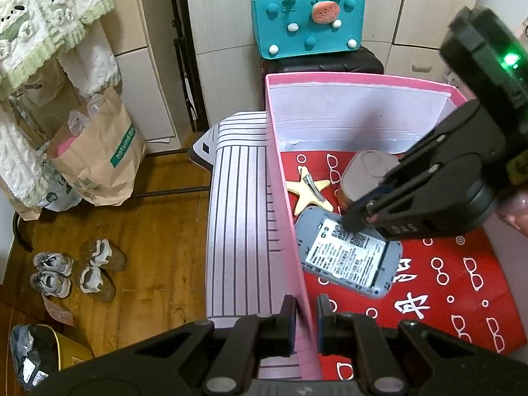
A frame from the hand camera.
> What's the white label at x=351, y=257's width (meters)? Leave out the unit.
0.060
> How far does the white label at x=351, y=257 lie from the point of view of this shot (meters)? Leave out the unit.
0.245
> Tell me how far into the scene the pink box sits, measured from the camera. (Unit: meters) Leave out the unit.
0.272
